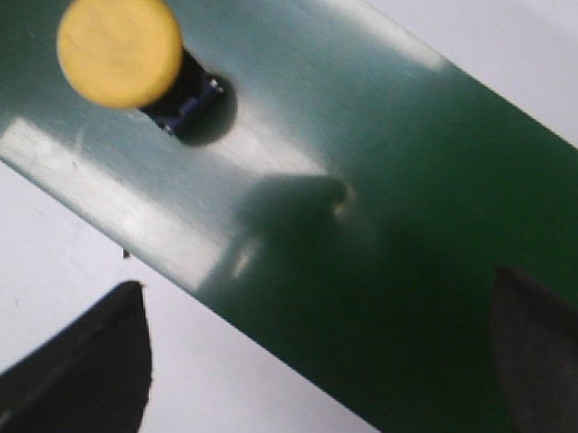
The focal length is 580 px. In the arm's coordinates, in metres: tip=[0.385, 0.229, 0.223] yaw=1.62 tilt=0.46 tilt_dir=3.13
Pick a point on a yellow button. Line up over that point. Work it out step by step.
Yellow button: pixel (119, 33)
Where the gripper would land: (317, 266)
Offset right in the image ≈ -0.060 m
Offset up in the image ≈ 0.078 m
Image right, in the arm's axes = (cos(yaw), sin(yaw)) = (cos(1.62), sin(1.62)) = (-0.049, 0.999)
Image up, in the arm's axes = (-sin(yaw), cos(yaw)) = (-0.999, -0.049)
Move = offset right × image right + offset up × image up = -0.060 × (-0.049, 0.999) + 0.078 × (-0.999, -0.049) = (-0.075, -0.064) m
Target = tip + move = (0.385, 0.229) + (-0.075, -0.064) = (0.310, 0.165) m
Length of the move = √((-0.075)² + (-0.064)²) = 0.099 m
Lined up already (within 0.02 m)? 0.099 ≥ 0.02, so no
